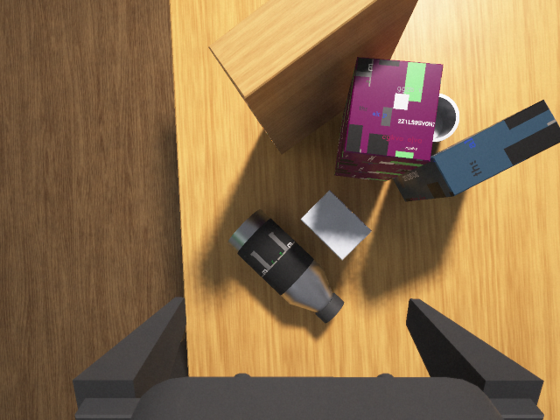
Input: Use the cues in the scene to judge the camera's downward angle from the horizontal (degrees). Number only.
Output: 84
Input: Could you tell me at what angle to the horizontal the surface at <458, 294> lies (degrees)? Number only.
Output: 0
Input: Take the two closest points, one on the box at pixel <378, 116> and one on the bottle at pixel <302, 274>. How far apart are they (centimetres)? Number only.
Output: 8.1
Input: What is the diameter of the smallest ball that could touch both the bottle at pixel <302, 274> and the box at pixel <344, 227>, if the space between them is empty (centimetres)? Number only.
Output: 2.3
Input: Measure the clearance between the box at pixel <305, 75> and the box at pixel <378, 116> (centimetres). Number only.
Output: 0.6
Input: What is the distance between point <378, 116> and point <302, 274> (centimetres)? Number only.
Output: 17.5
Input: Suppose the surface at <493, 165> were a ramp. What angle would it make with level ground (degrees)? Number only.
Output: 0
